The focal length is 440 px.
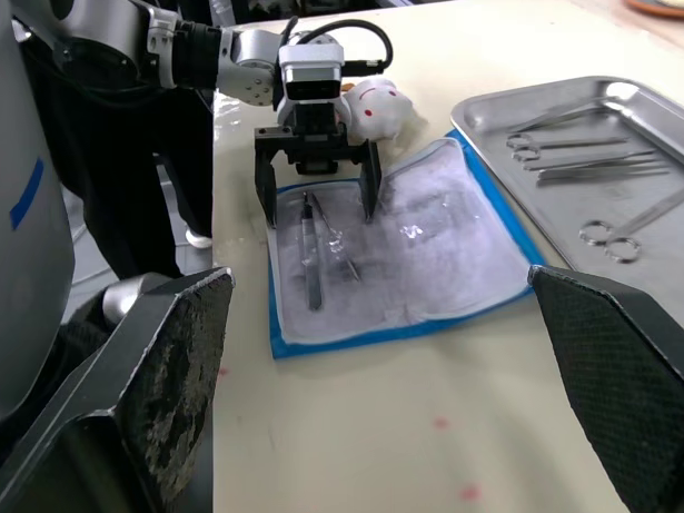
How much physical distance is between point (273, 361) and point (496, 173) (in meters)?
0.239

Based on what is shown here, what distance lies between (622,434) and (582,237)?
280mm

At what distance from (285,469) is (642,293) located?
0.676 ft

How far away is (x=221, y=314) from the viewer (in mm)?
92

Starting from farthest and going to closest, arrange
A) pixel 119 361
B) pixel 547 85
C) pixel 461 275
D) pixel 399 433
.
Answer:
1. pixel 547 85
2. pixel 461 275
3. pixel 399 433
4. pixel 119 361

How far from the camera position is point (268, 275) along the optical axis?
12.32 inches

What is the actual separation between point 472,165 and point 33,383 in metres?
0.366

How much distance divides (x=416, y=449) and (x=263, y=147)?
9.90 inches

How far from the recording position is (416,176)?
357mm

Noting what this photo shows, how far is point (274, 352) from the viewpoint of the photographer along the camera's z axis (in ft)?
0.872

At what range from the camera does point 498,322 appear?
27.2 centimetres

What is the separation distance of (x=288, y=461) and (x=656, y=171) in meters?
0.367

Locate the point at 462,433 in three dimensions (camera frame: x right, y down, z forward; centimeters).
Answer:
(6.4, 9.5, 23.4)

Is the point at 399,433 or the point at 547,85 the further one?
the point at 547,85

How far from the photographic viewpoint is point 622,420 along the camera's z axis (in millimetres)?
70

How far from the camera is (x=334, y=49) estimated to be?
31.8 centimetres

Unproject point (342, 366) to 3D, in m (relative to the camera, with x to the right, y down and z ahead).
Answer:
(0.000, 0.066, 0.262)

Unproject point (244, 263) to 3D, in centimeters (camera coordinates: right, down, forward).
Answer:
(-7.4, 0.5, 32.8)

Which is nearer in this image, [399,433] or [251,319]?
[399,433]

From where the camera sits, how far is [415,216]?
0.329 m

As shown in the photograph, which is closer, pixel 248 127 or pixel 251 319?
pixel 251 319

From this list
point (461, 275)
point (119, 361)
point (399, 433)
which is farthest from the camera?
point (461, 275)

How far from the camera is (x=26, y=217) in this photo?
0.916 ft
